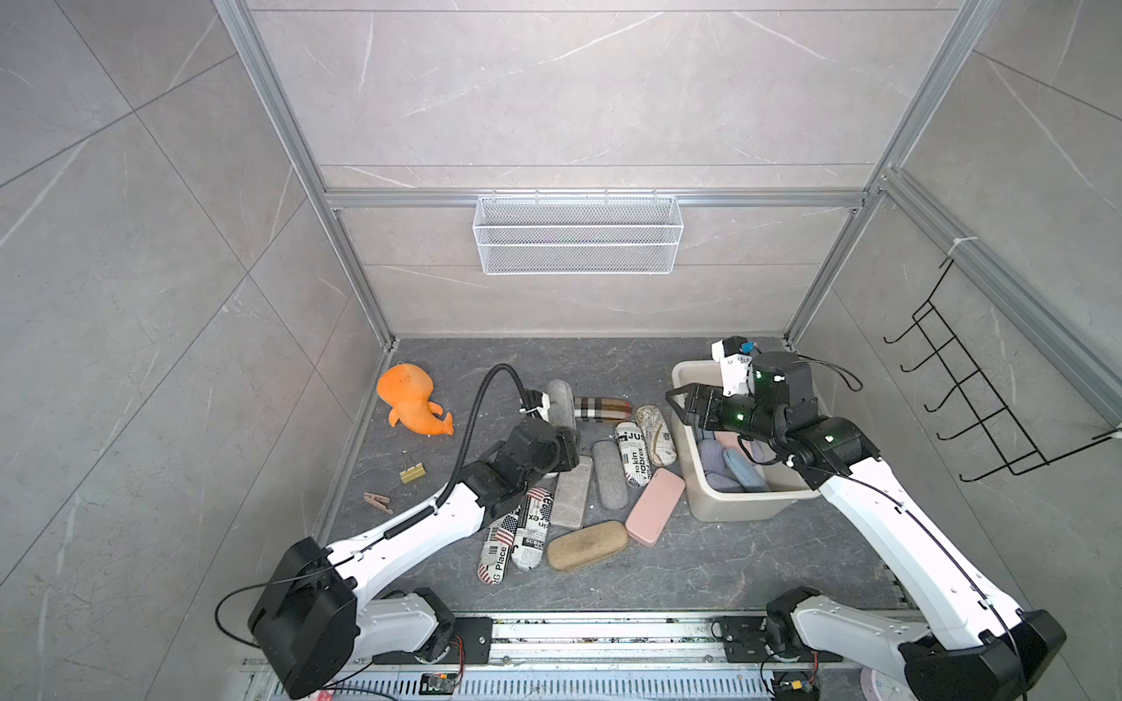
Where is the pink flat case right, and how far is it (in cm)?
(658, 498), 90.2 cm
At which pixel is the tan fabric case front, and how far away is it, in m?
(563, 549), 0.825 m
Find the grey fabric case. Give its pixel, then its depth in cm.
(612, 486), 90.4 cm
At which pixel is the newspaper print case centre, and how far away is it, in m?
(638, 468), 0.933 m
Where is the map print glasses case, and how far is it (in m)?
(661, 445), 0.970 m
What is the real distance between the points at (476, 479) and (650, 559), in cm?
44.6
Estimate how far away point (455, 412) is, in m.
1.069
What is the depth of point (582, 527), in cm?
86.5
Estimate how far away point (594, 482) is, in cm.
94.0
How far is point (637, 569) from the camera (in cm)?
83.4
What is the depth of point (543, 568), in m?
0.832
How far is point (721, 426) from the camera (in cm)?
64.6
